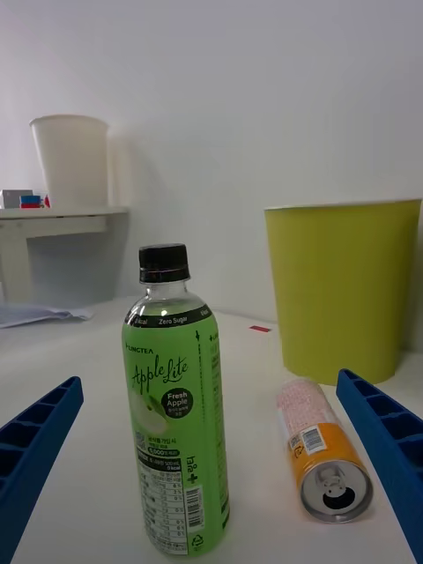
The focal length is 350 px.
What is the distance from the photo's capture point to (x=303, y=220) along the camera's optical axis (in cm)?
39.8

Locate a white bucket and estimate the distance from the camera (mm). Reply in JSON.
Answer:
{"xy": [71, 163], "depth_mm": 903}

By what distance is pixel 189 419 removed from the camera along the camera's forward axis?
209 mm

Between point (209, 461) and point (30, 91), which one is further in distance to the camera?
point (30, 91)

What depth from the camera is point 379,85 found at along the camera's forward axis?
18.81 inches

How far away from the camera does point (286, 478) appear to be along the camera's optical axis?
29.2 cm

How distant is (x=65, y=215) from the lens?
2.965 ft

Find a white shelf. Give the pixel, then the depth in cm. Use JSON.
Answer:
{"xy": [61, 218], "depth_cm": 95.1}

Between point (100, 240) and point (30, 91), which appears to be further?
point (30, 91)

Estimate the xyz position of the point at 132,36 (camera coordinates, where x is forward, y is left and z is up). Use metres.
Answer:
(0.838, 0.190, 0.603)

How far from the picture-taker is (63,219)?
956 mm

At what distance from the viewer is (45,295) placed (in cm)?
140.8

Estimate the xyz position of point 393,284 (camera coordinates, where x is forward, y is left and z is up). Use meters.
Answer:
(0.405, -0.216, -0.002)

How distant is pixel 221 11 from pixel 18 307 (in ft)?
2.553

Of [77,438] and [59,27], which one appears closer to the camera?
[77,438]

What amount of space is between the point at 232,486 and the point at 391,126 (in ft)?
1.618

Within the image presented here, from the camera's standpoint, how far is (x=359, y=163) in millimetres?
520

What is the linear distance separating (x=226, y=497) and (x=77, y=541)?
0.372 ft

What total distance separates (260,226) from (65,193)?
0.551 m
